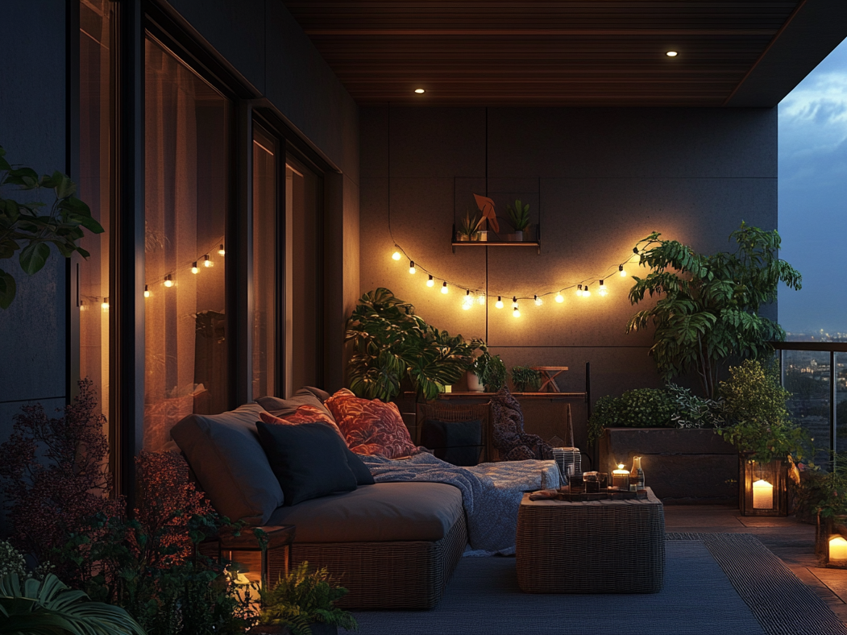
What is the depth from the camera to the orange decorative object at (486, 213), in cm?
732.8
